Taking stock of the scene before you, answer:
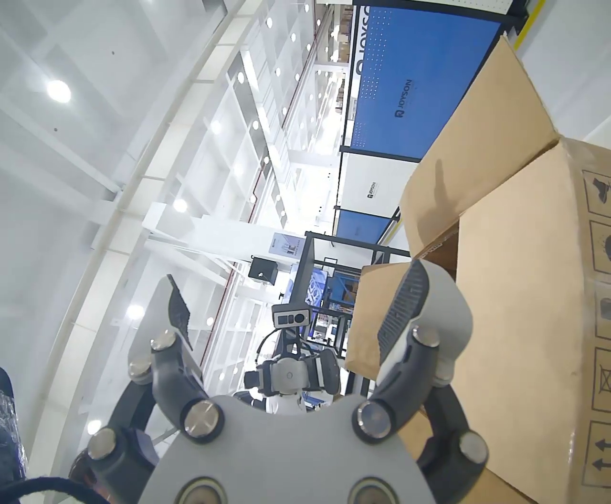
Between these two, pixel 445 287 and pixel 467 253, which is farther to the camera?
pixel 467 253

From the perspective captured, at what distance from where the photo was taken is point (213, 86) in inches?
137.83

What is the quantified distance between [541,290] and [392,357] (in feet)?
0.469

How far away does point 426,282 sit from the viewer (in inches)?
3.29

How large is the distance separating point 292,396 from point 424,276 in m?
0.323

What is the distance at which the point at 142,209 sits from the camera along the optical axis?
316.2 centimetres

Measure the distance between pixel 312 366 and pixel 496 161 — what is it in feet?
1.073

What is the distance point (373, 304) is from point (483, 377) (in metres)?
0.293

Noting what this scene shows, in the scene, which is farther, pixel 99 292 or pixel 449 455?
pixel 99 292

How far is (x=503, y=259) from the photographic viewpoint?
0.180m

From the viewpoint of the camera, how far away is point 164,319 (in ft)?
0.293

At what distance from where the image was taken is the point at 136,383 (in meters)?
0.075

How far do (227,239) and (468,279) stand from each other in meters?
3.624

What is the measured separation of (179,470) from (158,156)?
13.532 ft

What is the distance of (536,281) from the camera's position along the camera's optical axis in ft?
0.476

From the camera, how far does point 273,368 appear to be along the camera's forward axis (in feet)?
1.094

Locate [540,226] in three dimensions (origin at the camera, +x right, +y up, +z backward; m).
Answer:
(0.172, 0.019, -0.150)

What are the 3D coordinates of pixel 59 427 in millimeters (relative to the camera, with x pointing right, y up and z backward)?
(-2760, -2027, -2454)

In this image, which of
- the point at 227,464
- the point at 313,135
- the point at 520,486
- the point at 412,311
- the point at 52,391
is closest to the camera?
the point at 227,464

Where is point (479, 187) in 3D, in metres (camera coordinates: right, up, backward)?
(0.191, 0.068, -0.229)

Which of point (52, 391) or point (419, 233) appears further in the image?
point (52, 391)

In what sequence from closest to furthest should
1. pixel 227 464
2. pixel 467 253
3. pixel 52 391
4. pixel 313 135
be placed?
pixel 227 464 < pixel 467 253 < pixel 52 391 < pixel 313 135

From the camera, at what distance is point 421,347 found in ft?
0.234
